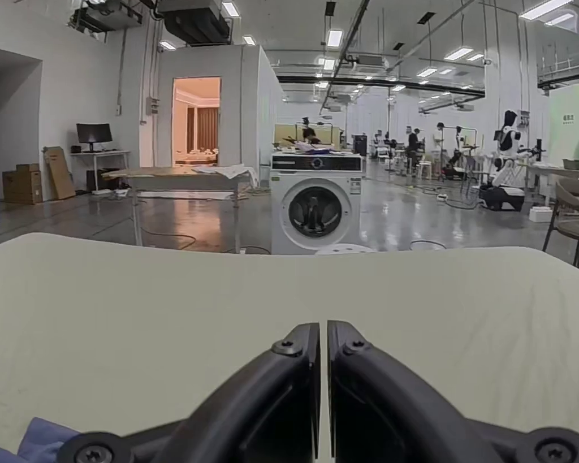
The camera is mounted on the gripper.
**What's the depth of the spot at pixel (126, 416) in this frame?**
0.37 meters.

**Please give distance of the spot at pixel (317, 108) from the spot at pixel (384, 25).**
3.32 meters.

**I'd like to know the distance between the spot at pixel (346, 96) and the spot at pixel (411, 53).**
2.25 meters.

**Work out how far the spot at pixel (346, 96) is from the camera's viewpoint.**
7.45 meters.

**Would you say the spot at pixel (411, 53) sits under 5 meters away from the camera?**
No.

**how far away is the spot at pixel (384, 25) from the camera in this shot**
7.44 meters.

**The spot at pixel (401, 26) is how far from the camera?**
7.43 meters.

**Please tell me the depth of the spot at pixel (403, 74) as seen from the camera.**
7.61 meters.

